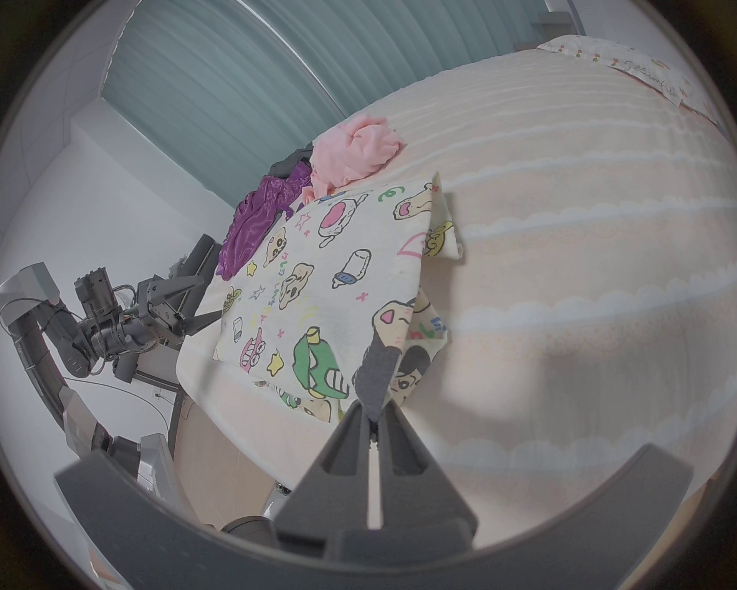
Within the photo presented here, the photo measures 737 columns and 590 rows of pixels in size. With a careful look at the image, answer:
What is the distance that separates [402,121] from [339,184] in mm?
256

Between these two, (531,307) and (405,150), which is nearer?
(531,307)

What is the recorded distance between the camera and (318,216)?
0.18 meters

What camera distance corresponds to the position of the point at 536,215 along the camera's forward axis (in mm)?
118

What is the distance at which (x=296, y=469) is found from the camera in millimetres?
126

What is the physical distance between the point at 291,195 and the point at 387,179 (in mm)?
330

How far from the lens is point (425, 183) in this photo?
13.4 centimetres

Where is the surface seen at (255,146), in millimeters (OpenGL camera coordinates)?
(-998, 1319, -1361)

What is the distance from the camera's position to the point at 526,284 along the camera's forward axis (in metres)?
0.10

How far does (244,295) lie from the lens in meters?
0.21

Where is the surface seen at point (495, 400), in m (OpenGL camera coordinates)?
(0.068, -0.056, -0.087)

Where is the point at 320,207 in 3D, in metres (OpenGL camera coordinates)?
(-0.047, 0.086, -0.183)

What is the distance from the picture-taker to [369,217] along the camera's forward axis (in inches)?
5.65

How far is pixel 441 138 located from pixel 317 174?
224 millimetres

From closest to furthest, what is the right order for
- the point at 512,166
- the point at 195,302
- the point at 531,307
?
the point at 531,307
the point at 512,166
the point at 195,302

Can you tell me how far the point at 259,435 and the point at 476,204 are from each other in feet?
1.01

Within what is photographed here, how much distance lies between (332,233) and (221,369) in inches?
11.67

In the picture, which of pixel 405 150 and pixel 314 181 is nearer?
pixel 405 150

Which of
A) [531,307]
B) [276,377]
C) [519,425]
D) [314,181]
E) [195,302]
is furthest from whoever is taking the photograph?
[195,302]

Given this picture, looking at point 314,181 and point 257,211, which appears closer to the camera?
point 314,181

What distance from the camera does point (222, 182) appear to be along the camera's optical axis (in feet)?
5.42

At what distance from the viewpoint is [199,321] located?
0.27 meters

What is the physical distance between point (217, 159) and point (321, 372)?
7.848 feet
